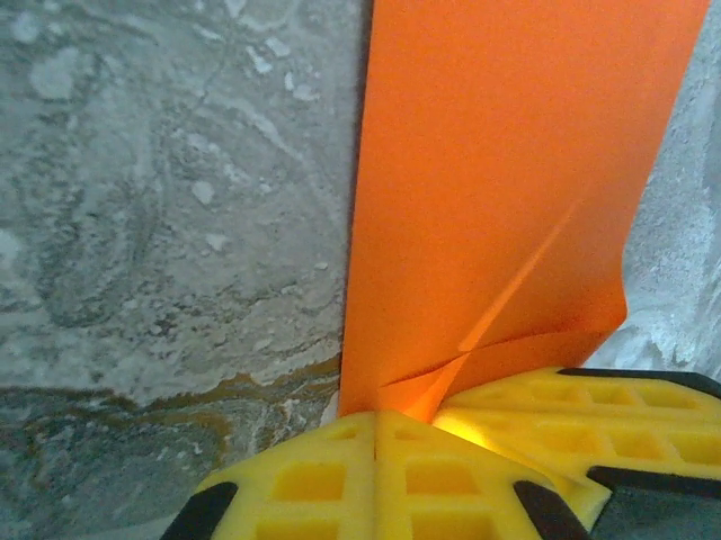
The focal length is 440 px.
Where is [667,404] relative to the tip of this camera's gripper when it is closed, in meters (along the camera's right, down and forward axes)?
(0.068, -0.004, 0.008)

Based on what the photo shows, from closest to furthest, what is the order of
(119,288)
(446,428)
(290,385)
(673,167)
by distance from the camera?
(119,288) → (290,385) → (446,428) → (673,167)

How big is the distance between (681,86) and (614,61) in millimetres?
36

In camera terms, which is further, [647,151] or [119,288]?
[647,151]

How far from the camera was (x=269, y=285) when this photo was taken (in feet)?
0.216

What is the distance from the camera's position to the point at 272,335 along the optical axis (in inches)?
2.75

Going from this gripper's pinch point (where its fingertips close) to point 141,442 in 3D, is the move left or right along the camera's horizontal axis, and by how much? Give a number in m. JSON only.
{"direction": "left", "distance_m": 0.034}

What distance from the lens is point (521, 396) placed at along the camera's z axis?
106 millimetres

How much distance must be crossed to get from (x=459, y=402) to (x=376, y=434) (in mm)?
33

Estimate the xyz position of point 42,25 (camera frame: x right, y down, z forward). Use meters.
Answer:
(-0.030, -0.023, 0.041)

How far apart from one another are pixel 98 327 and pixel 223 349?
1.7cm

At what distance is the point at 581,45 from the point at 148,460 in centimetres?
10.6

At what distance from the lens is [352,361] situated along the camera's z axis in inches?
3.23

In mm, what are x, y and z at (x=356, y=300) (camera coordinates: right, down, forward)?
(-2, 5, 77)

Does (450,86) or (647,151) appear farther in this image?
(647,151)

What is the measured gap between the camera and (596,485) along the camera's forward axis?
0.074m

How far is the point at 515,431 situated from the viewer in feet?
0.301

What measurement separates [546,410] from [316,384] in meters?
0.054

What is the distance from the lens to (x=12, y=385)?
2.01 inches

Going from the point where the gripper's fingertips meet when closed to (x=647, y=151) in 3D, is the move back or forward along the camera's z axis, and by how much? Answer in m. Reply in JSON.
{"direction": "forward", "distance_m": 0.023}

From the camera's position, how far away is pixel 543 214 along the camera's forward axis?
0.098 metres

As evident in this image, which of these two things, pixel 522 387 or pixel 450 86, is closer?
pixel 450 86

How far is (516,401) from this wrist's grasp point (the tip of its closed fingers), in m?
0.036

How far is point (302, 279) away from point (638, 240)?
11.5 cm

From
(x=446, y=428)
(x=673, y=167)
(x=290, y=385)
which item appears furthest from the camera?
(x=673, y=167)

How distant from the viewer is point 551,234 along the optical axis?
103 millimetres

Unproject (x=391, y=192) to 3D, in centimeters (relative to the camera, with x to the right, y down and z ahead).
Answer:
(0.4, -1.3, 7.2)
